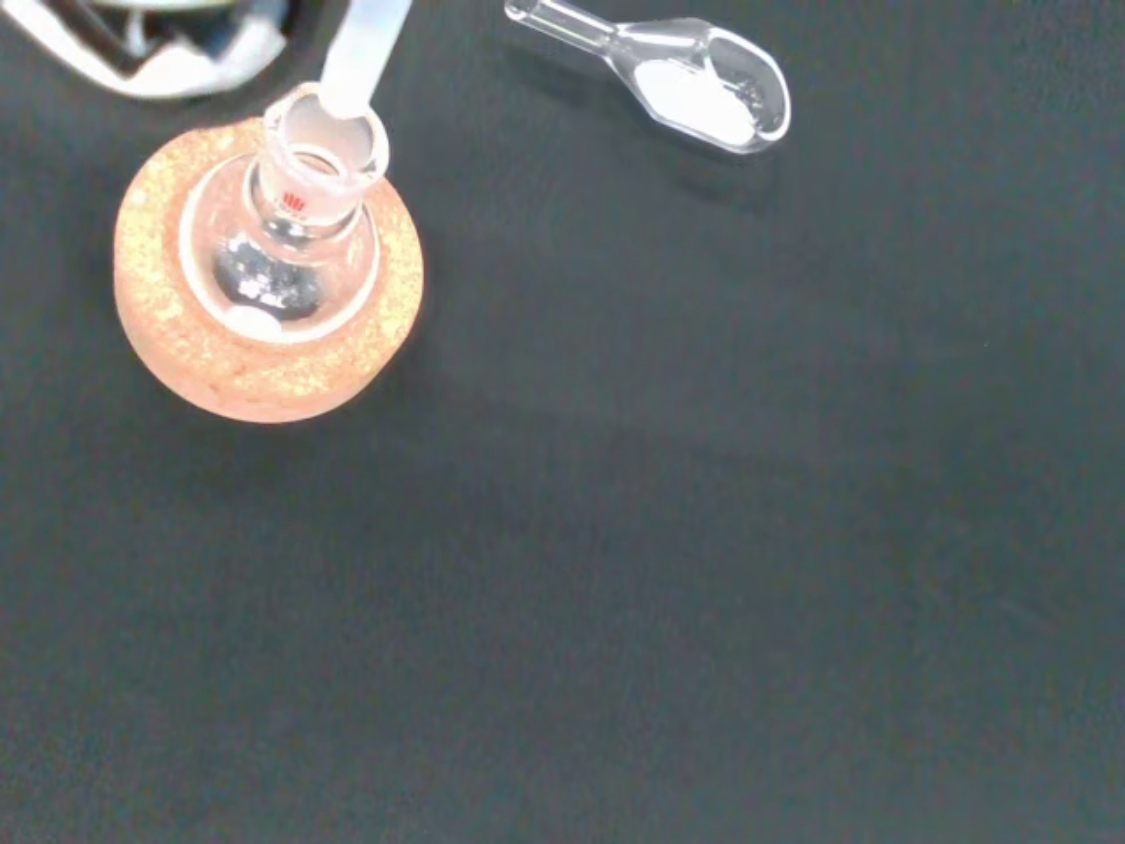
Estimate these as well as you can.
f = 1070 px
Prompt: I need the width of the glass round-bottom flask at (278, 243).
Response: About 4.7 cm.

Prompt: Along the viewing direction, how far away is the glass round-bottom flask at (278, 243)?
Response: About 26.0 cm.

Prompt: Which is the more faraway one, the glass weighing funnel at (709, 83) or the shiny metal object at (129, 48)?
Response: The glass weighing funnel.

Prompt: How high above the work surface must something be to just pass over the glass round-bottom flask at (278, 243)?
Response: About 8.8 cm.

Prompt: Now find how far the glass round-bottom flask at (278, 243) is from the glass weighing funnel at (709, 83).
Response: About 18.7 cm.

